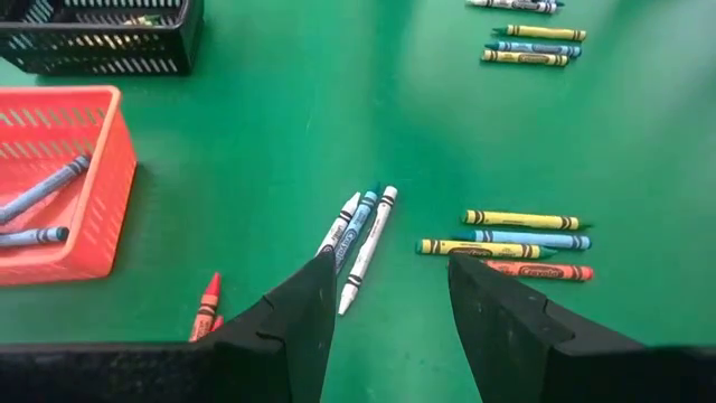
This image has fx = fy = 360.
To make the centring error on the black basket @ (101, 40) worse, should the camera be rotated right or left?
Right
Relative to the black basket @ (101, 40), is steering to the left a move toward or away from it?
Toward
